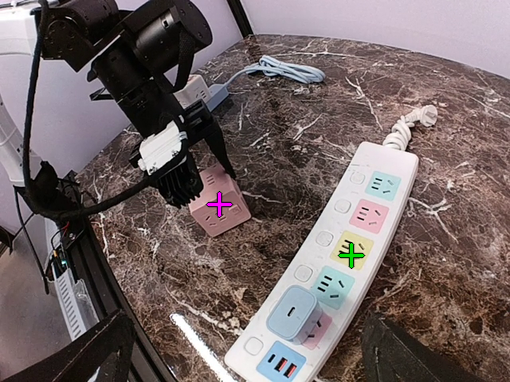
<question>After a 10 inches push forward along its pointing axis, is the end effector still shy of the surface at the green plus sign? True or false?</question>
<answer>false</answer>
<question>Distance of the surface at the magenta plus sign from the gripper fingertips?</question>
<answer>8.9 inches</answer>
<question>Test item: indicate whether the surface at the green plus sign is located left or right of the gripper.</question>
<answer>right</answer>
